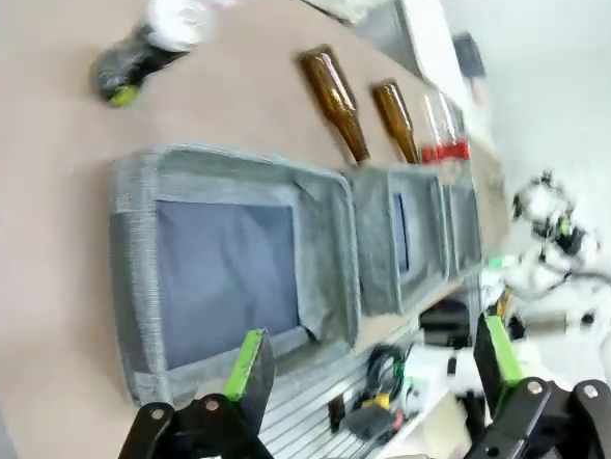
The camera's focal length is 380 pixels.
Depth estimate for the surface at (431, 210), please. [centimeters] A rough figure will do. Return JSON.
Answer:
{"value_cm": 75}
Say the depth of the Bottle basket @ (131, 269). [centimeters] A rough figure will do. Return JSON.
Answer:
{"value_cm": 27}
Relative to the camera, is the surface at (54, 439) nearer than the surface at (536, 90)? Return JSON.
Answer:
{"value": true}
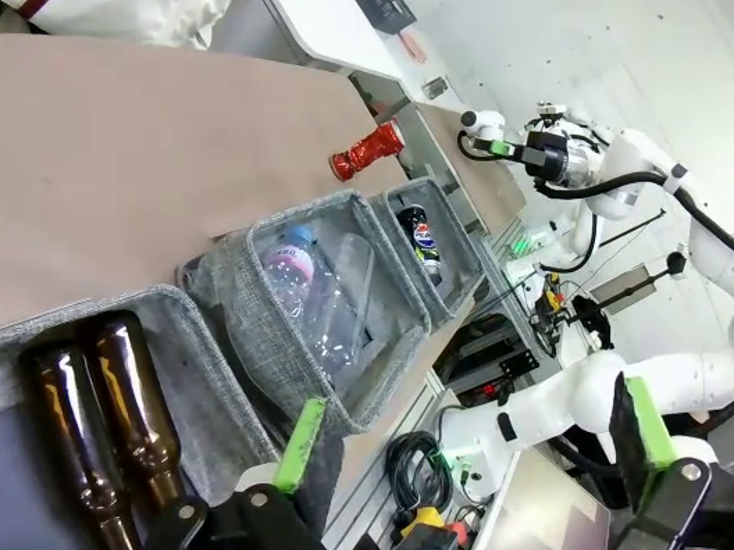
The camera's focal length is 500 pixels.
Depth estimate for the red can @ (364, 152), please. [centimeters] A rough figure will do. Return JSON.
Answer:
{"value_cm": 81}
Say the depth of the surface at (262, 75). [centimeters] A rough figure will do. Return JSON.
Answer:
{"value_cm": 79}
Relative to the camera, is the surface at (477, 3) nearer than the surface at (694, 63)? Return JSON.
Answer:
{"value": false}
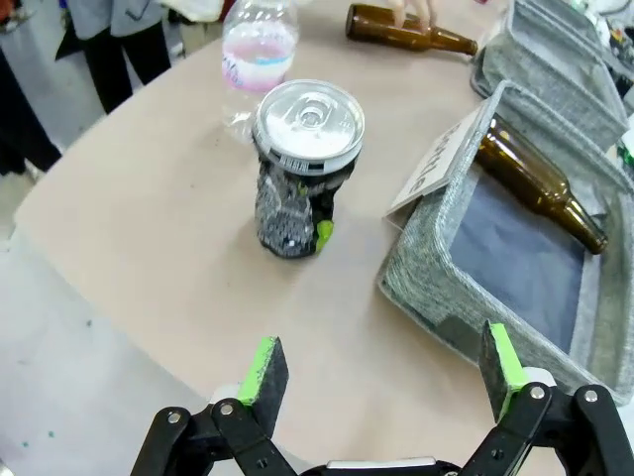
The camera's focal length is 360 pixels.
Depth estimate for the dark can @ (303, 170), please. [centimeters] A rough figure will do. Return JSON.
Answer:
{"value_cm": 17}
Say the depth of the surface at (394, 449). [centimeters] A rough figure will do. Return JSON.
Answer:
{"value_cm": 22}
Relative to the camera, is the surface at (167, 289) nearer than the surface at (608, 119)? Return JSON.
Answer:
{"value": true}
